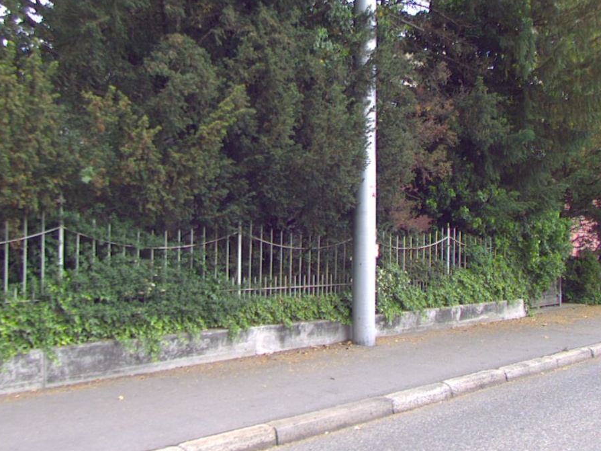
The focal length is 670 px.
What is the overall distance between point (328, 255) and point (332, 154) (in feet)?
6.84

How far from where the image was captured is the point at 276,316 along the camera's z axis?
792 centimetres

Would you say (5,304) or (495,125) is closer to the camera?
(5,304)

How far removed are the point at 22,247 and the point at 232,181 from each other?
8.06 ft

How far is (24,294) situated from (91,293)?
653mm

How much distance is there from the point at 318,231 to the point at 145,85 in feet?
9.56

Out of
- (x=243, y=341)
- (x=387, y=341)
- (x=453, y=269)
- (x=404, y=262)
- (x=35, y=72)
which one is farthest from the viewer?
(x=453, y=269)

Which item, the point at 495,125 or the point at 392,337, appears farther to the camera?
the point at 495,125

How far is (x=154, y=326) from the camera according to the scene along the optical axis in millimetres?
6623

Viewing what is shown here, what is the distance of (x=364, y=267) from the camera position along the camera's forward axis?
338 inches

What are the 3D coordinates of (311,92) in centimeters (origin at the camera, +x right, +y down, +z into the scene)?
(11, -147, 774)

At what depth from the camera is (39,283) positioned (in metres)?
5.91

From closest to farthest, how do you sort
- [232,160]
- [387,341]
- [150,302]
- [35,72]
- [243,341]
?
[35,72] < [150,302] < [243,341] < [232,160] < [387,341]

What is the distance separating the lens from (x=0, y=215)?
6.32 metres

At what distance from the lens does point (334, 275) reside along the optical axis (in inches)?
357

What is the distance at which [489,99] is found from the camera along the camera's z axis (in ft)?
36.2

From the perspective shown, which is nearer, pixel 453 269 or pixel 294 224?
pixel 294 224

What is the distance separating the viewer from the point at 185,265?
23.1 feet

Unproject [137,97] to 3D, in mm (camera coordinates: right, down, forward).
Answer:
(-1794, -1354, 7189)

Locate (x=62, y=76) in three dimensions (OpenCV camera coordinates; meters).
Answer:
(-2.30, -1.39, 6.25)

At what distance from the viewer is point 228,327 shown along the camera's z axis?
726 cm

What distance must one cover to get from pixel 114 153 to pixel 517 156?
7943mm

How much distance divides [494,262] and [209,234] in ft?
20.3
